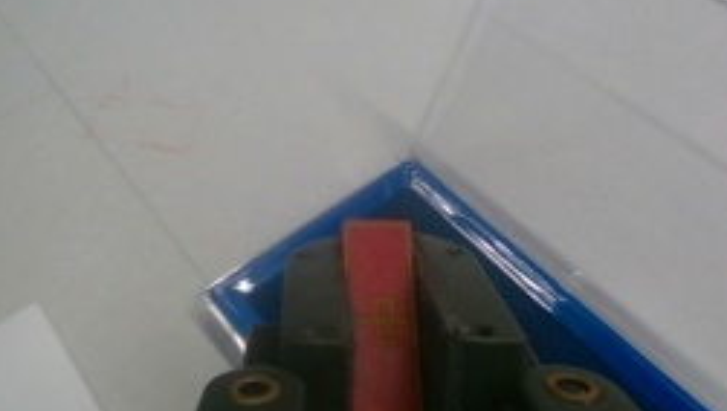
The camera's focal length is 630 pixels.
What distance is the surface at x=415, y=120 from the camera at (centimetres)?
Maybe 25.1 centimetres.

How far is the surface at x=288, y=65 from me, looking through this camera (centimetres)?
Roughly 26.8 centimetres.

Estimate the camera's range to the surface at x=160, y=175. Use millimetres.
Roughly 229 millimetres from the viewpoint.

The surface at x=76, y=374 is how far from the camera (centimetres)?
It's about 18.1 centimetres away.

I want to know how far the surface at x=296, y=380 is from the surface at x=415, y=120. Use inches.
7.4 inches

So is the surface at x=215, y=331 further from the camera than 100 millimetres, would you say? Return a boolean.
true

